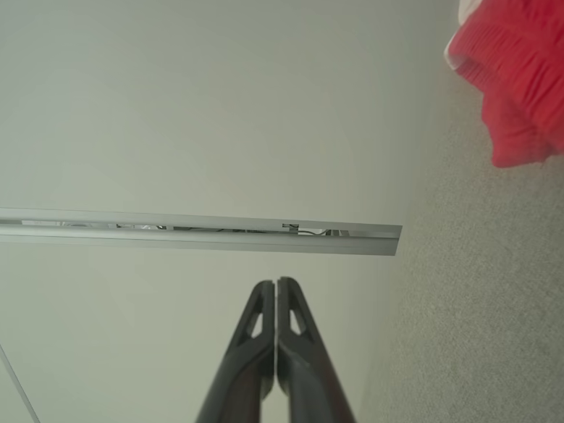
> Taking depth into account, what's the distance between the point at (407,321) and the point at (504,340) (millimetres)? Just the number.
154
> Give me the depth of the point at (32,366). Give it in millimetres. Just the number.
877
> Is the point at (407,321) out past 300 millimeters from the camera? (yes/no)
Yes.
> Any idea how far the point at (413,265) is from the point at (289,127) (millimetres)? Just the number.
402
> What's the distance between the point at (50,116) and the point at (402,111) (millimetres)? Just the number.
637
> What is the distance between the camera and the point at (50,116) (millimetres)? Just the number.
657
> From this vantage point, how far off is the point at (413,265) (millimetres)? Just the number.
359
> distance from camera to the point at (402,111) (millimetres)? Just the number.
669
